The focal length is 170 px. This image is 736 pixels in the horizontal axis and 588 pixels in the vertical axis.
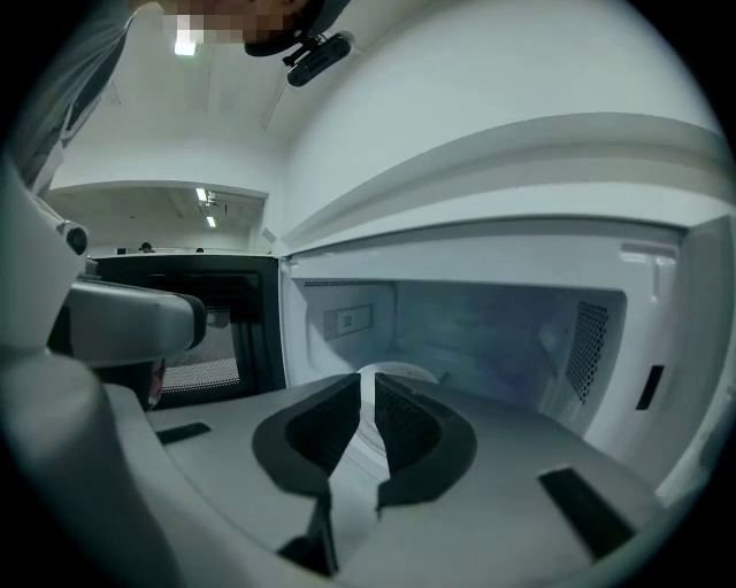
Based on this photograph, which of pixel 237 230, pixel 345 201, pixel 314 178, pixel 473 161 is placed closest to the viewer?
pixel 473 161

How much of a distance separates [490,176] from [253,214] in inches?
215.36

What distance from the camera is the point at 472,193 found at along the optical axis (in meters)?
0.524

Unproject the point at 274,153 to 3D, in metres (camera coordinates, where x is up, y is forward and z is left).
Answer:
(1.780, 1.701, 1.209)

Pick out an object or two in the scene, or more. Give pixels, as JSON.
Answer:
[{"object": "white round plate", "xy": [404, 373]}]

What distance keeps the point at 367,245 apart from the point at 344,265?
28 mm

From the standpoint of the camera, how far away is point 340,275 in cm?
13.8

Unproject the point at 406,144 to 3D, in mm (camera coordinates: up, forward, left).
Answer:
(585, 553, -148)

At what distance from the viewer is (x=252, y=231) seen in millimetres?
4474

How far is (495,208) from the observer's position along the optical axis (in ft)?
1.553

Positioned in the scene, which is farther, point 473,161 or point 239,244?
point 239,244

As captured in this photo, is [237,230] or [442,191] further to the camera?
[237,230]

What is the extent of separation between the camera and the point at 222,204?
3.188 meters

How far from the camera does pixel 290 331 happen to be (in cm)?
21.8

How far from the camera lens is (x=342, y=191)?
87.9cm

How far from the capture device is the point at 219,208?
3314mm

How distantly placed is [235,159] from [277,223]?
100.6cm

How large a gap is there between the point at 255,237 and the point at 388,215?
4373 mm
